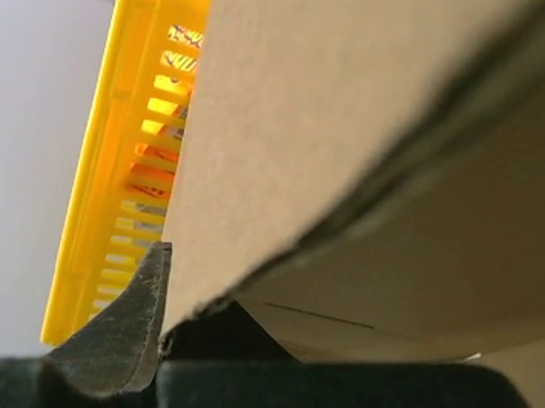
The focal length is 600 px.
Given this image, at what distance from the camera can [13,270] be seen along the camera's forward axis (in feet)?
2.397

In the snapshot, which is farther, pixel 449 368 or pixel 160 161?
pixel 160 161

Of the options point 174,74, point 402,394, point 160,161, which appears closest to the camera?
point 402,394

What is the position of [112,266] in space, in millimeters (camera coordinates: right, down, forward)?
(-117, 45, 434)

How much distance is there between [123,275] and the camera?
44.6 centimetres

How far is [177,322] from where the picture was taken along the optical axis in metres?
0.093

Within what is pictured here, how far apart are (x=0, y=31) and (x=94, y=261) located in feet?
1.757

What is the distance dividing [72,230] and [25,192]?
410 millimetres

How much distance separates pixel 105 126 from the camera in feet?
1.176

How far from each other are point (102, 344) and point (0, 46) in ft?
2.719

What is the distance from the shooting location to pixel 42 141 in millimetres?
783

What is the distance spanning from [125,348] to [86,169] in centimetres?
30.7

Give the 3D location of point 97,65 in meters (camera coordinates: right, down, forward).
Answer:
(-0.251, -0.199, 0.835)

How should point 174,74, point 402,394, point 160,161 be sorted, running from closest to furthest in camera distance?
point 402,394 → point 174,74 → point 160,161

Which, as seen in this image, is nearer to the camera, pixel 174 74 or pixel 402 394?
pixel 402 394

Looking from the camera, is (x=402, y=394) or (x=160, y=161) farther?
(x=160, y=161)

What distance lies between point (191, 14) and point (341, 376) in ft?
1.083

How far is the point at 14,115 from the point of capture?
0.778m

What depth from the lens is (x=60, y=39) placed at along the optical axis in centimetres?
82.7

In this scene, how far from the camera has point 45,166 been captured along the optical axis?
77.6 cm

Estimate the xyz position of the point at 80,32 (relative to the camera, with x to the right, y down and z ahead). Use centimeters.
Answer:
(-27.8, -24.8, 84.0)

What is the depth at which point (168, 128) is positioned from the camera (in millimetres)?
379

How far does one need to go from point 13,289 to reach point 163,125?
45.9 cm
